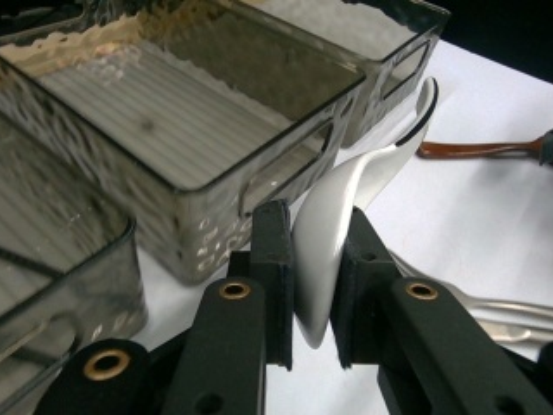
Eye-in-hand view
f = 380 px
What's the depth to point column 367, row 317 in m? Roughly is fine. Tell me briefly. 0.08 metres or so.
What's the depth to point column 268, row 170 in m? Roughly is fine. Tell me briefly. 0.21 metres or so.
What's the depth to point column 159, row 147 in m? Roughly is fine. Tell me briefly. 0.27 metres or so.
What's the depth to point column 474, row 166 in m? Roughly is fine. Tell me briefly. 0.31 metres or so.
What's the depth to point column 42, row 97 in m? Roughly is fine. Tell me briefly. 0.18 metres or so.
